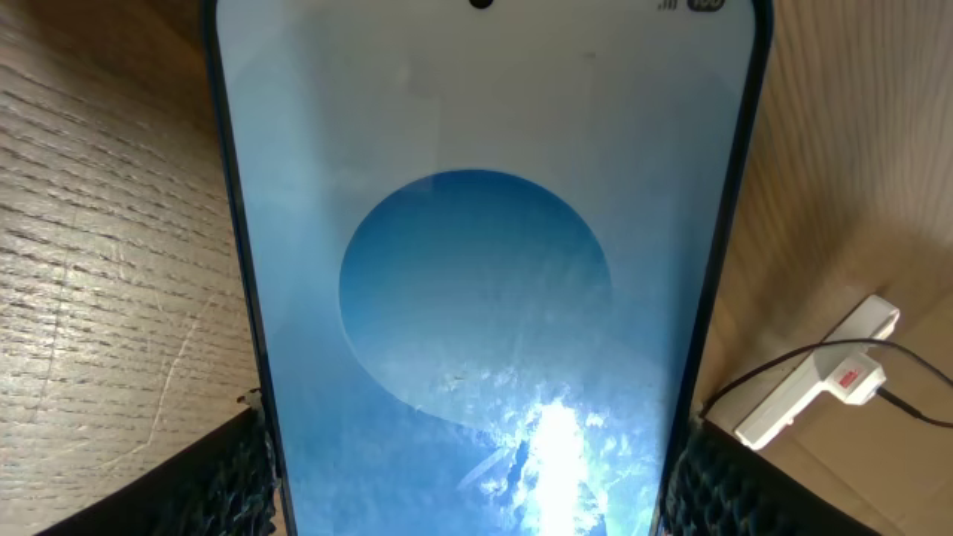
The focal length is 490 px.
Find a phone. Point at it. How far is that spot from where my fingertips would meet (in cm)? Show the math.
Where the fingertips would meet: pixel (475, 439), depth ~ 9.5 cm
Phone: pixel (484, 148), depth ~ 7.1 cm
Ahead = object depth - fingertip depth = 7.1 - 9.5 = -2.4 cm
Right of the fingertips ~ 0.2 cm
Down from the fingertips ~ -5.1 cm
Distance = sqrt(ahead**2 + right**2 + down**2) = sqrt((-2.4)**2 + 0.2**2 + (-5.1)**2) = 5.6 cm
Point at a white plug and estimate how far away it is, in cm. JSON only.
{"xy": [839, 371], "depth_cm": 47.7}
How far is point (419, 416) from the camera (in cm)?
8.7
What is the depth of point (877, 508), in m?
0.759
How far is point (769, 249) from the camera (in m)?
0.285
